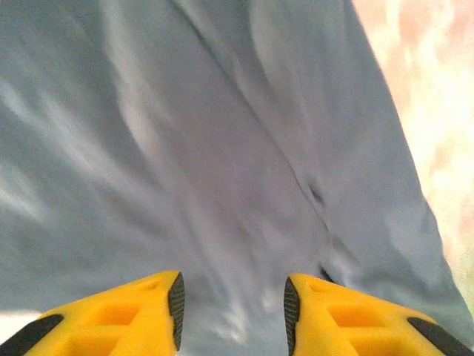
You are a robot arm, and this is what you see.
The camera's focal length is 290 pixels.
- gripper axis vs the grey fabric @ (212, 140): inside 0.05 m?
- yes
- What forward advance puts the fingertips level with the grey fabric in m?
- The grey fabric: 0.098 m.
